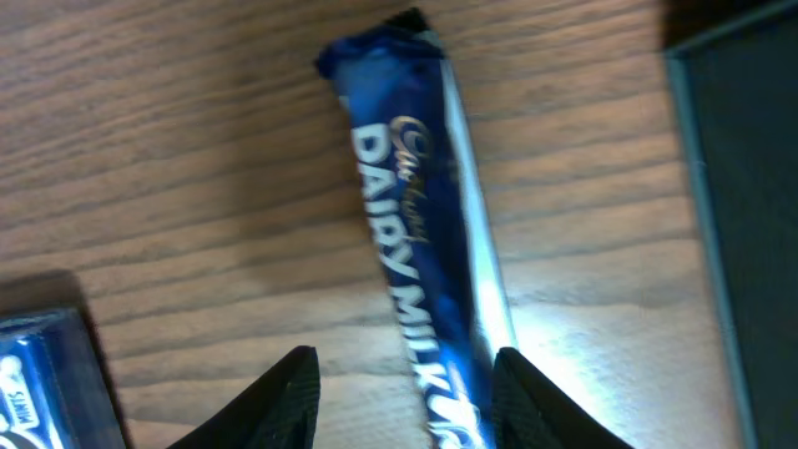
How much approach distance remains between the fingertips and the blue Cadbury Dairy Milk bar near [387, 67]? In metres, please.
It's 0.037 metres.
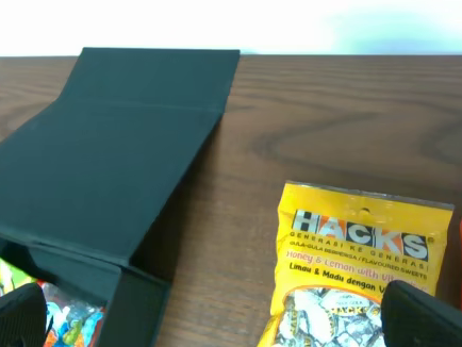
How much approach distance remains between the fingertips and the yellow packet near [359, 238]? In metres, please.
It's 0.127 metres.
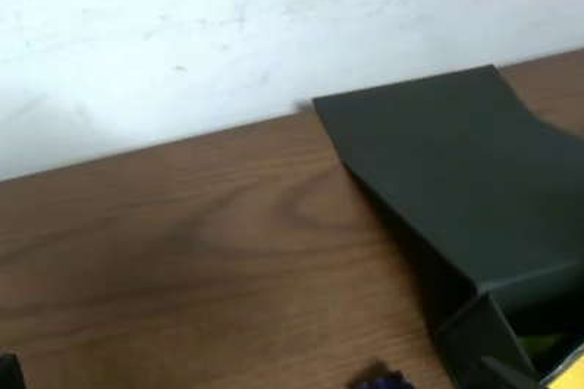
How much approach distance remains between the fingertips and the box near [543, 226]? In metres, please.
It's 0.207 metres.
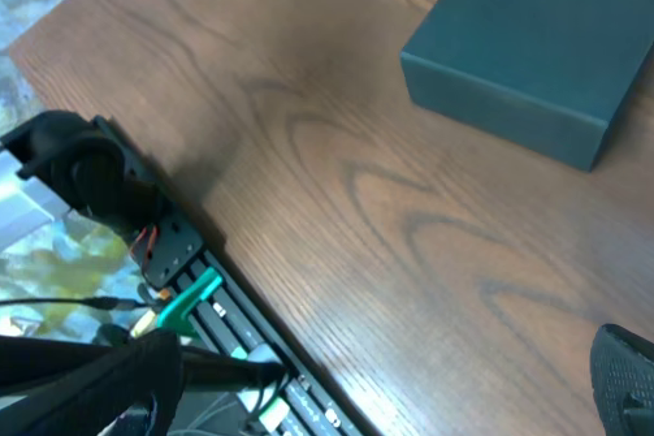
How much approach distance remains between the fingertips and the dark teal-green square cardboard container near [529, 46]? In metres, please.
It's 0.329 metres.
